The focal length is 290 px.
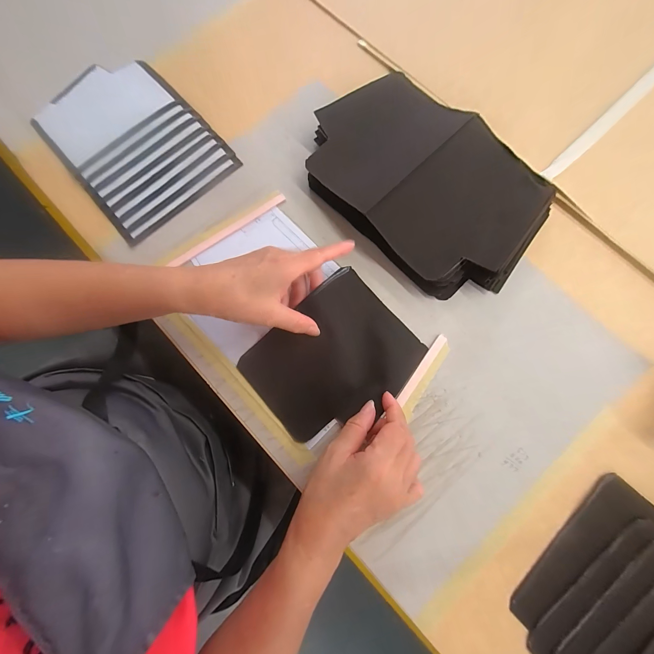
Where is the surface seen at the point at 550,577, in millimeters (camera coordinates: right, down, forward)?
(216, 242, 278)

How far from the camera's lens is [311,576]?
23.6 centimetres

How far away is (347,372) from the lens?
316 millimetres

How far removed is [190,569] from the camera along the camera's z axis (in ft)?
0.79

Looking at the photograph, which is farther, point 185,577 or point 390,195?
point 390,195

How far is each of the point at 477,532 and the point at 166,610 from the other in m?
0.28

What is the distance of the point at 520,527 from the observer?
0.937 feet

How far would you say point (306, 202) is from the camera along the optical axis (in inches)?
14.21

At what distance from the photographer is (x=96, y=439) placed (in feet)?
0.74

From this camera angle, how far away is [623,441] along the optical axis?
0.995 ft

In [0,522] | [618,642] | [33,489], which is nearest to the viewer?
[0,522]

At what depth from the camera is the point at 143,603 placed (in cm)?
18.9

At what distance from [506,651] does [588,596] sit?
9.3 cm

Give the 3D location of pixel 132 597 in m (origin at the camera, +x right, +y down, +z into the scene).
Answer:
(-0.125, 0.173, 0.185)

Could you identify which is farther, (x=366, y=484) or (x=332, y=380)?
(x=332, y=380)

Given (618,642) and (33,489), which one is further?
(618,642)

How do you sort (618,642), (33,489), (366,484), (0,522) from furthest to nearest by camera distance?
(618,642)
(366,484)
(33,489)
(0,522)

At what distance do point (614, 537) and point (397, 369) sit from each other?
0.26m

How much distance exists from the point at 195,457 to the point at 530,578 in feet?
1.22

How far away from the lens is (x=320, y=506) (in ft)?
0.78

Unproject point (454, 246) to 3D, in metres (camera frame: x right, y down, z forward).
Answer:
(0.140, -0.088, 0.315)

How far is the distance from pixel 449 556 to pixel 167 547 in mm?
260

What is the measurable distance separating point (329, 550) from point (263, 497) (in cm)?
19.4
